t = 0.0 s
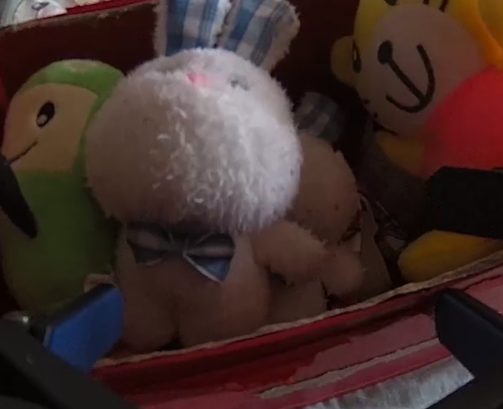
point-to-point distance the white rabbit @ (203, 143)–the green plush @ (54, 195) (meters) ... 0.07
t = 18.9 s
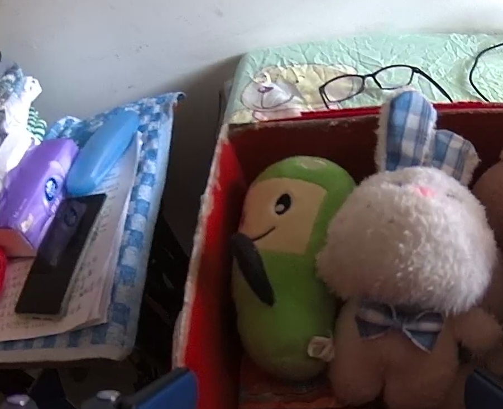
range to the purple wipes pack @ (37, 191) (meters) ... 0.45
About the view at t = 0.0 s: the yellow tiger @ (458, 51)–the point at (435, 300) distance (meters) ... 0.11
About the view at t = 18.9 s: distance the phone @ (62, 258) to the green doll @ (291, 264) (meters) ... 0.32
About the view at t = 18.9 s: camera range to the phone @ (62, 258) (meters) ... 0.42
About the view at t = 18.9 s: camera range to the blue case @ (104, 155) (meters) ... 0.50
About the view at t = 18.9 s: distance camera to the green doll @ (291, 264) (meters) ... 0.20
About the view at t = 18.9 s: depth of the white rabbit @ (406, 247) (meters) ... 0.15
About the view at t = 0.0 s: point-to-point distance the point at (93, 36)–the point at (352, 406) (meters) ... 0.24
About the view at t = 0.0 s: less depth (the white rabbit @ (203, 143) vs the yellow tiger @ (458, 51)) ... white rabbit
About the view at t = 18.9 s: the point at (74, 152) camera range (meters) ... 0.51
